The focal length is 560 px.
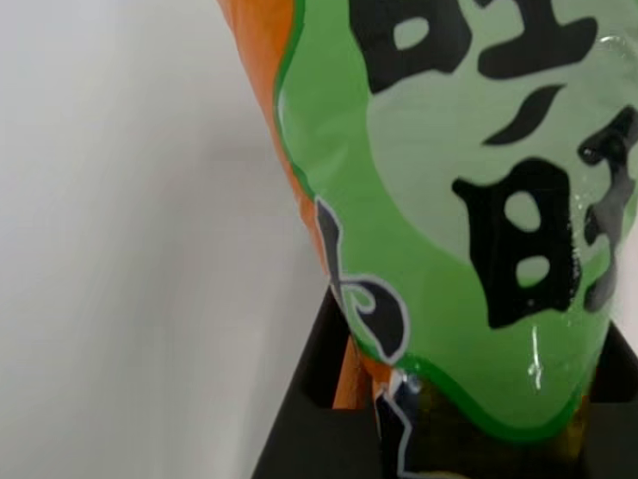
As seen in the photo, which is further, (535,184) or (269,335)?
(269,335)

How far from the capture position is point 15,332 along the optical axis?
0.171m

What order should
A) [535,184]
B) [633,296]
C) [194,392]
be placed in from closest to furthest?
[535,184], [633,296], [194,392]

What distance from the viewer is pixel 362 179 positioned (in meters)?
0.064

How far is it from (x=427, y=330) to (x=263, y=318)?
9.9 centimetres

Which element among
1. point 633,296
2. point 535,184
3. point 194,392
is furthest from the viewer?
point 194,392

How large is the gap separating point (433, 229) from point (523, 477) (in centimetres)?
3.4

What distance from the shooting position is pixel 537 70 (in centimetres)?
5.6

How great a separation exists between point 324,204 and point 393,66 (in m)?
0.018

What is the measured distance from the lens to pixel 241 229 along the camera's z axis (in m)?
0.160

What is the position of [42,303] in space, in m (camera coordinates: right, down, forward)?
(-0.076, 0.018, 0.170)

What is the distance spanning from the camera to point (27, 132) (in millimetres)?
173

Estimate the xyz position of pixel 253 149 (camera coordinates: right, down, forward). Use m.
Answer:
(-0.017, -0.025, 0.161)

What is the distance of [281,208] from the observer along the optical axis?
0.521 ft

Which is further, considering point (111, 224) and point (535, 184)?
point (111, 224)

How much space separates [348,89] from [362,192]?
0.038 feet

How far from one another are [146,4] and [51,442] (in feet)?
0.415

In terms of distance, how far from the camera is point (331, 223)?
0.068 meters

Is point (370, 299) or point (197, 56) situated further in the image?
point (197, 56)

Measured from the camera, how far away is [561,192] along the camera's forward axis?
0.188ft

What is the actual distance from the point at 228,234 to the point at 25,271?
0.059m

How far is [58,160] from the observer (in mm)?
171

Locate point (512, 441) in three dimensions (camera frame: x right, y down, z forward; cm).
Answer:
(2.3, 2.5, 6.4)
